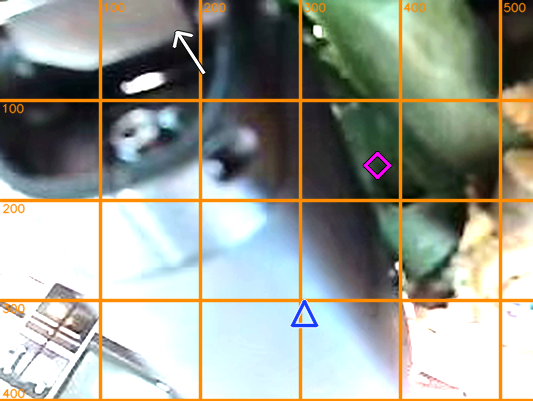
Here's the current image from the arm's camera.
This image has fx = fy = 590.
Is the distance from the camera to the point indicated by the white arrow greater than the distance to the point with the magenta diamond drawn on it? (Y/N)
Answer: N
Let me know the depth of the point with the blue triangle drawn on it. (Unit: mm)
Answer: ~70 mm
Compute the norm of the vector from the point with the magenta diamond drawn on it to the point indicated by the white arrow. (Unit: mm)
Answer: ~39 mm
